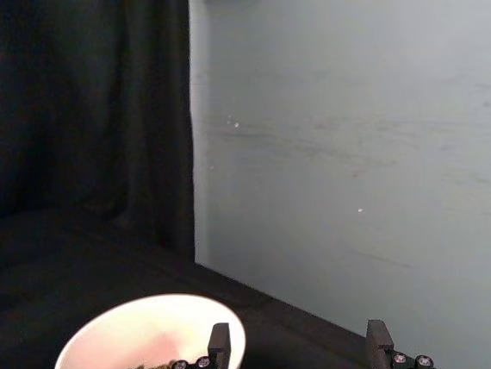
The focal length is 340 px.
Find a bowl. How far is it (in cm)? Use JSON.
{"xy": [152, 331], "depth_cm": 31.0}
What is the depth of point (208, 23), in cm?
77.8
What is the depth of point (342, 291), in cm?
74.3
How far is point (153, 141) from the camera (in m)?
0.832
